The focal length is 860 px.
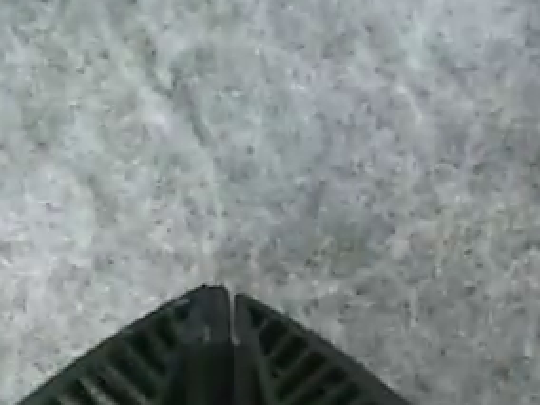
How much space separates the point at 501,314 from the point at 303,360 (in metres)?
0.054

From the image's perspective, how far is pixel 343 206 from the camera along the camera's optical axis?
0.160m

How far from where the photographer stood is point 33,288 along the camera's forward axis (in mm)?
169

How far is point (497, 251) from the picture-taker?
0.509 ft

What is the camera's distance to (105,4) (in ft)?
0.558

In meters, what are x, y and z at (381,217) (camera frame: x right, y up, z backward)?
(0.020, -0.003, -0.159)

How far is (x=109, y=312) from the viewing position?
0.166 meters

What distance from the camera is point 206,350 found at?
12.1cm

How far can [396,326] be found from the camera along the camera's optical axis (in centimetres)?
15.8

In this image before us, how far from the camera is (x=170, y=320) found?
0.126m

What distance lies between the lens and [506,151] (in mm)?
155

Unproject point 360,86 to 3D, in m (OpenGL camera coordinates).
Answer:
(0.017, 0.022, -0.160)

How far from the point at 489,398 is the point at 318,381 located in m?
0.056

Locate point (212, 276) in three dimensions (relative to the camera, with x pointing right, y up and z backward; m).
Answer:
(-0.011, -0.014, -0.163)

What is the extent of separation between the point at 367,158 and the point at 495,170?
2.3 cm
